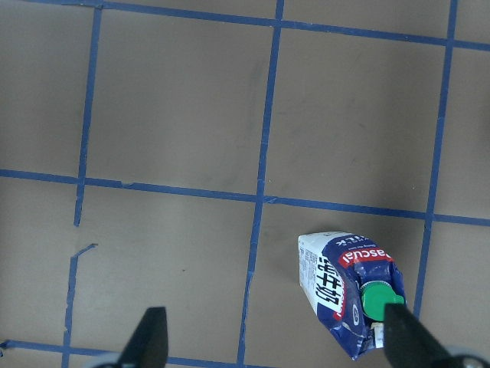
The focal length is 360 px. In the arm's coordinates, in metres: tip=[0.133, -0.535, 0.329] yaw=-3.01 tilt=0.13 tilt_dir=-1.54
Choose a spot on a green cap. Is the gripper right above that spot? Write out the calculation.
Green cap: at (378, 293)
Spot straight below the gripper: (253, 230)
Error right in the picture ~ 0.103 m
Error up in the picture ~ -0.037 m
Picture right, in the arm's axes = (cos(yaw), sin(yaw)) = (cos(-3.01), sin(-3.01)) = (-0.991, -0.131)
Picture up, in the arm's axes = (-sin(yaw), cos(yaw)) = (0.131, -0.991)
Move = error right * picture right + error up * picture up = 0.103 * (-0.991, -0.131) + (-0.037) * (0.131, -0.991) = (-0.107, 0.023) m
New position = tip + move = (0.133, -0.535) + (-0.107, 0.023) = (0.026, -0.512) m
Length of the move = sqrt((-0.107)**2 + 0.023**2) = 0.109 m
Lined up (within 0.02 m)? 0.109 >= 0.02, so no
